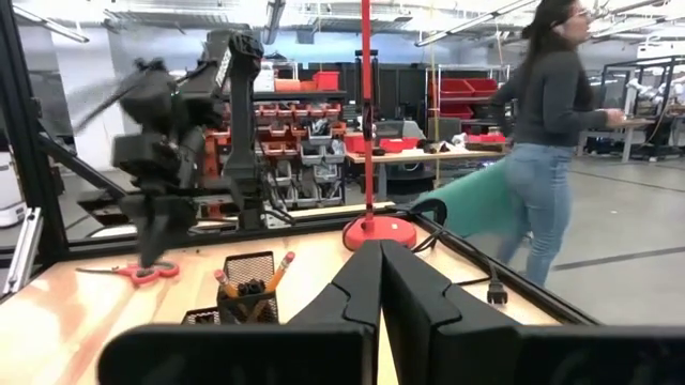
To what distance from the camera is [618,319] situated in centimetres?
175.2

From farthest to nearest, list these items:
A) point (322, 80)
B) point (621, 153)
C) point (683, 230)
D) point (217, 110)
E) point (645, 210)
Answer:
point (621, 153), point (645, 210), point (683, 230), point (322, 80), point (217, 110)

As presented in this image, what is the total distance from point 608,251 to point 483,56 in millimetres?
3654

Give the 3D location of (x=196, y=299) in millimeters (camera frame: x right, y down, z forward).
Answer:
(-211, 152, 489)

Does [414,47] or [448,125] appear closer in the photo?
[448,125]

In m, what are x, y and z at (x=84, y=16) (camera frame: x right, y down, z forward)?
(-3.371, -2.295, 4.410)

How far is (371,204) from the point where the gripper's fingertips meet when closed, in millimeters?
547

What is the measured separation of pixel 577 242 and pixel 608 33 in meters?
4.184

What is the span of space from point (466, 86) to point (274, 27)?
281.6 centimetres

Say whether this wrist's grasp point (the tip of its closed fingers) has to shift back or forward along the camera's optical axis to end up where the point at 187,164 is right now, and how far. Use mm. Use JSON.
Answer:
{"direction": "forward", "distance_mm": 313}

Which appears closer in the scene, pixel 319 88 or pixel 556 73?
pixel 556 73

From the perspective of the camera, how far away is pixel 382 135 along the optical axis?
2.961 metres

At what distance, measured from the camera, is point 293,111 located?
7.174 feet

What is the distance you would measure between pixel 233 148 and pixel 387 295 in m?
0.645

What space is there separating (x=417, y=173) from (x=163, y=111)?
113.32 inches

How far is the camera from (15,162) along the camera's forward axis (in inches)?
22.47

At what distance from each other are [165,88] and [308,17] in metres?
4.990

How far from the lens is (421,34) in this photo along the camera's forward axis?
4992 mm

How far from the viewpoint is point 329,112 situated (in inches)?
87.85

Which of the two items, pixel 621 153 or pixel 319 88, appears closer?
pixel 319 88

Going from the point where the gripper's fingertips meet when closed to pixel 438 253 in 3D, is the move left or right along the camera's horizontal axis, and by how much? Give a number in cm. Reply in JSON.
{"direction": "right", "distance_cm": 15.8}

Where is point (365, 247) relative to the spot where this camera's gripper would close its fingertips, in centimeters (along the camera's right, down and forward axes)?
(-0.5, -0.3, -1.2)

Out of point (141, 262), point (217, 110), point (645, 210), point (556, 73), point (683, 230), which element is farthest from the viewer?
point (645, 210)

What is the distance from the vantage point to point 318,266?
0.586 metres

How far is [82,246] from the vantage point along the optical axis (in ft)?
2.158

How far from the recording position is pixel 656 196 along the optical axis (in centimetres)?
383.9

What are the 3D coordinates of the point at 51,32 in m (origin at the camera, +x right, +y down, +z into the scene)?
(-3.747, -2.066, 4.368)
